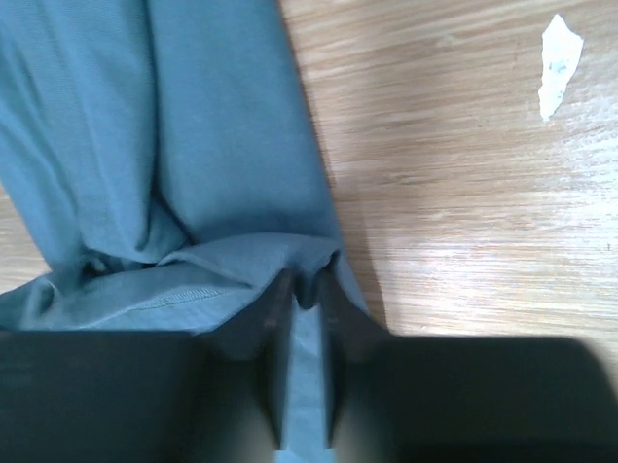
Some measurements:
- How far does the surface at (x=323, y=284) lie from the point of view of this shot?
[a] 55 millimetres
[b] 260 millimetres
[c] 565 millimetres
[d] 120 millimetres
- [d] 120 millimetres
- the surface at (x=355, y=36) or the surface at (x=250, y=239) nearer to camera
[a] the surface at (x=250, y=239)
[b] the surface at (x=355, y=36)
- [b] the surface at (x=355, y=36)
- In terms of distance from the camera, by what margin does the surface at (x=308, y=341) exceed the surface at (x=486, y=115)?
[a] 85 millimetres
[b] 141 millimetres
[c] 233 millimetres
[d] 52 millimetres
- [d] 52 millimetres
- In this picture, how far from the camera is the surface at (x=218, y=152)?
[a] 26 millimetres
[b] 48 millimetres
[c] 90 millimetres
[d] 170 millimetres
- [d] 170 millimetres
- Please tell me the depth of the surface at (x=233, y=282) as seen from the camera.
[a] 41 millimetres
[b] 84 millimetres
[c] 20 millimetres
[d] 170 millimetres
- [d] 170 millimetres
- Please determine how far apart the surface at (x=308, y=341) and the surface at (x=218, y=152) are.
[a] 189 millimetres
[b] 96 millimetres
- [b] 96 millimetres
